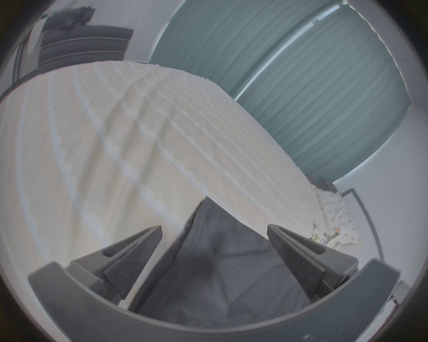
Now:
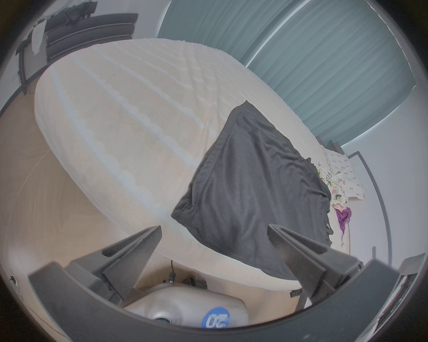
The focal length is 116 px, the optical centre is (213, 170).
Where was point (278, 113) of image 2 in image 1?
[269, 169]
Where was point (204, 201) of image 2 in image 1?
out of view
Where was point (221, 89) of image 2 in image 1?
[162, 161]
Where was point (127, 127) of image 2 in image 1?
out of view
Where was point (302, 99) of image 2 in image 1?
[294, 135]
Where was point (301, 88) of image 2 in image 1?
[294, 123]
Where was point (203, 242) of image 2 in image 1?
out of view
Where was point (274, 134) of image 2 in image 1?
[256, 245]
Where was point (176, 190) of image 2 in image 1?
out of view
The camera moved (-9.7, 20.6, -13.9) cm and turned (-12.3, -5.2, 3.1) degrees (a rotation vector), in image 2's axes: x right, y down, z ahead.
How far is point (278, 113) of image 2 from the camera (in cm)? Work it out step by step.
In image 1: (269, 169)
Lens distortion: too large to triangulate
Depth ~ 55.1 cm
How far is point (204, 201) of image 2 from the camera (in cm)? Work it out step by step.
In image 1: out of view, so can't triangulate
Depth ~ 13.9 cm
